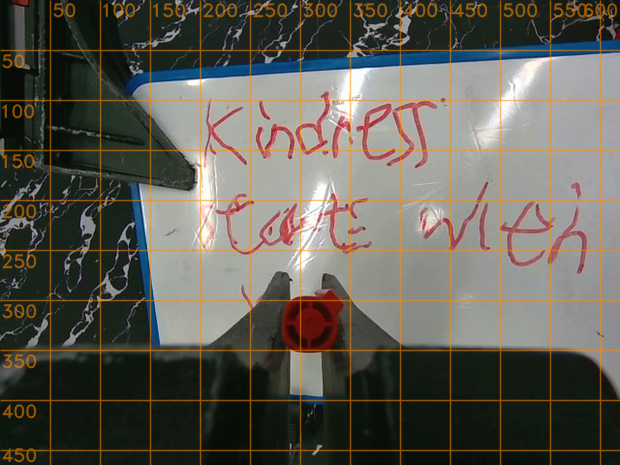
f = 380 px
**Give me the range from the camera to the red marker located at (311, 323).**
0.091 metres

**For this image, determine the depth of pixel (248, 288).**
0.239 metres

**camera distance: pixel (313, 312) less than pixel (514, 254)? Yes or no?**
yes

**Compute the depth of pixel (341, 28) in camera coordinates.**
0.442 metres

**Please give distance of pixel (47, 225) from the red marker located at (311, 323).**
0.389 metres

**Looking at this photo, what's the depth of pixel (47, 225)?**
0.374 metres

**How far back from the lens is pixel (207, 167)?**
0.227 metres

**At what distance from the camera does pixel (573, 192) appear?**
0.198 metres

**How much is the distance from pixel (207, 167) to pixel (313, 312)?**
0.161 metres

